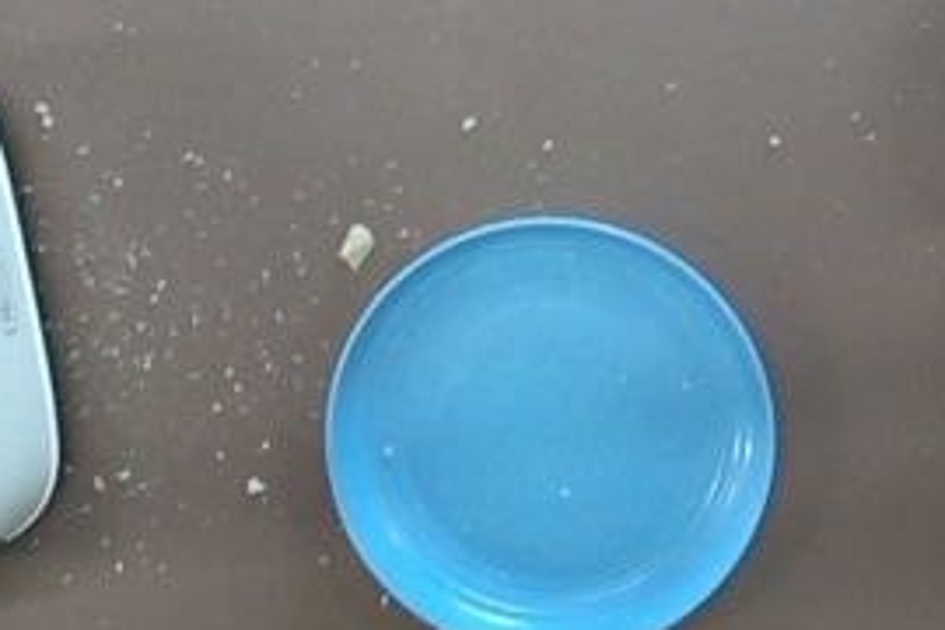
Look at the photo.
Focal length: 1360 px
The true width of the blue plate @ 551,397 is 7.7 in.
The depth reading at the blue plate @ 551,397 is 24.2 in.
